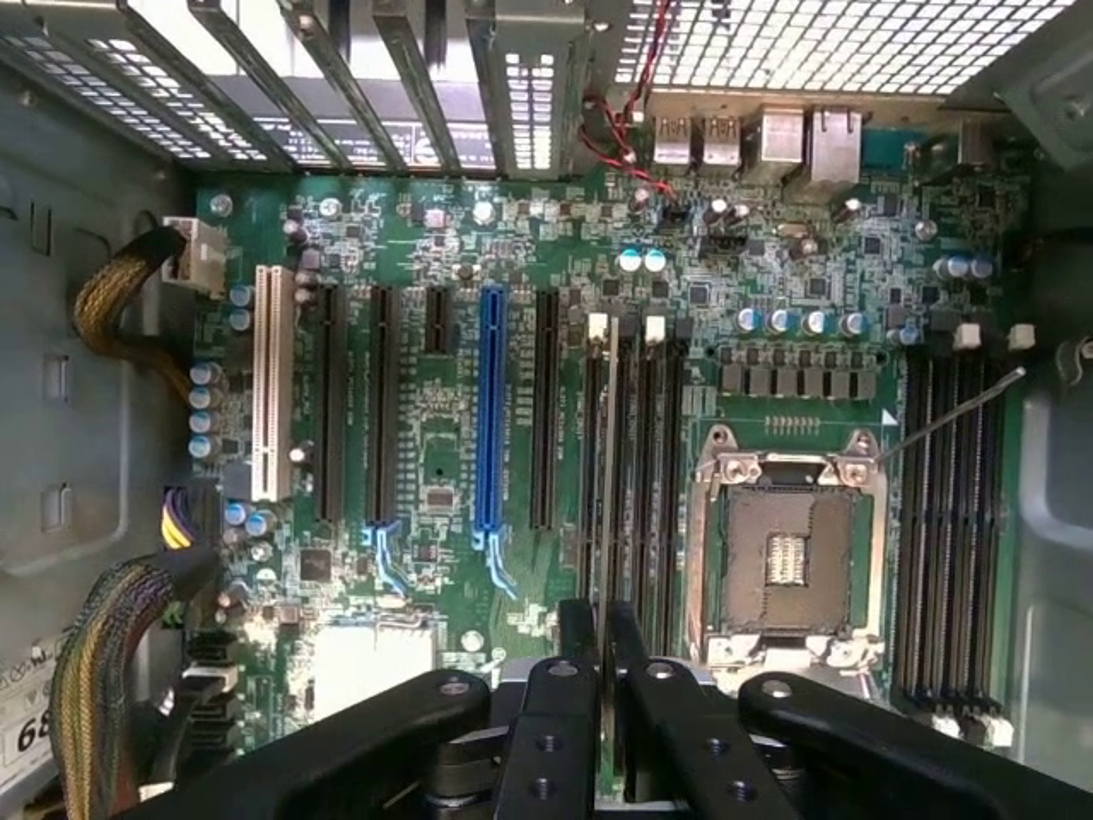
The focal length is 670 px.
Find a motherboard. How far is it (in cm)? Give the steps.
Pixel: (484, 402)
Edges: (192, 455), (1014, 420)
Size in pixels = √((1014 − 192)² + (455 − 420)²) = 823 px
Actual size ≈ 31.5 cm
Distance from the camera = focal length × actual size ÷ size in pixels = 670 × 31.5 ÷ 823 = 25.6 cm
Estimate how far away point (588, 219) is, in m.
0.26
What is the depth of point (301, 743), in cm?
8.4
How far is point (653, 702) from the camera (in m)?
0.10
